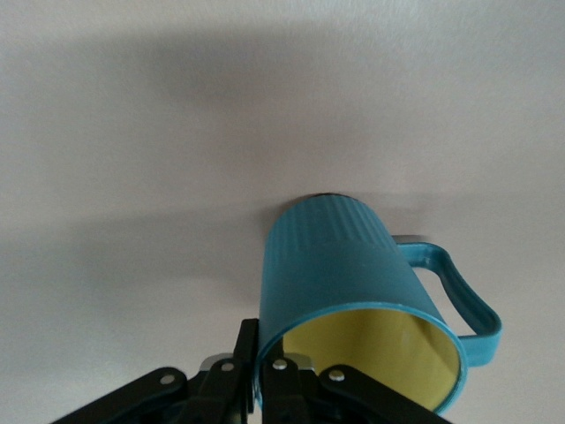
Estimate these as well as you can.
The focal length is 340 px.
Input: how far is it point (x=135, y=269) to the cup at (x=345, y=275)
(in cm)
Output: about 15.1 cm
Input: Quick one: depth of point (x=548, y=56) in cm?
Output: about 16.1 cm
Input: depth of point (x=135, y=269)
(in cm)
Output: about 22.4 cm
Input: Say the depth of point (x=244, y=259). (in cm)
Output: about 21.8 cm
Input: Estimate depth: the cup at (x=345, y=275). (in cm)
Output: about 13.5 cm
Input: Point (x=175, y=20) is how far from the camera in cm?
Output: about 15.7 cm
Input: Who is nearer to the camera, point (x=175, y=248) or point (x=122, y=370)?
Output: point (x=175, y=248)
